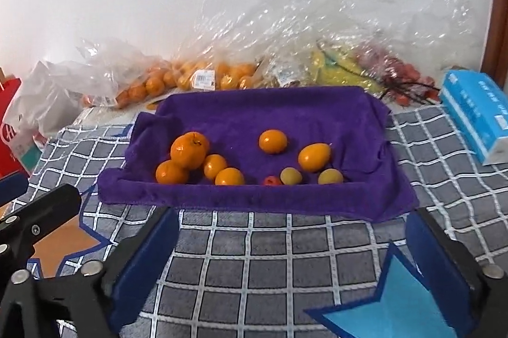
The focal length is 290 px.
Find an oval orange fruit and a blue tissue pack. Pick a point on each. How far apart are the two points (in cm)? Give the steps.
Oval orange fruit: pixel (314, 157), depth ≈ 34.5 cm
Blue tissue pack: pixel (489, 110), depth ≈ 33.0 cm
Difference in the image plane ≈ 25.2 cm
Depth difference = 34.5 − 33.0 = 1.5 cm
Total distance = √(difference in the image plane² + depth difference²) = √(25.2² + 1.5²) = 25.2 cm
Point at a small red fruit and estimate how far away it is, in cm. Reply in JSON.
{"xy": [272, 181], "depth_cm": 32.8}
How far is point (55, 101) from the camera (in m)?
0.524
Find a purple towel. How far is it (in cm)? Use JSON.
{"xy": [259, 110], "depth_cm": 46.6}
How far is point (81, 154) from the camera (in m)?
0.400
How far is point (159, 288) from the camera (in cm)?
23.5
